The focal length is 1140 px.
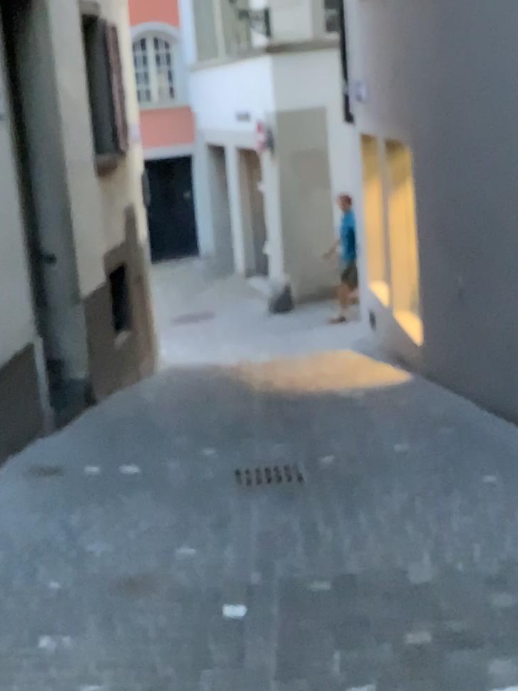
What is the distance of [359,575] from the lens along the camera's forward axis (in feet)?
14.3

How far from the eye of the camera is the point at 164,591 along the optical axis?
4258 millimetres

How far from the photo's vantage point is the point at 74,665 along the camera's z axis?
140 inches

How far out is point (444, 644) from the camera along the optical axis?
3.58 meters
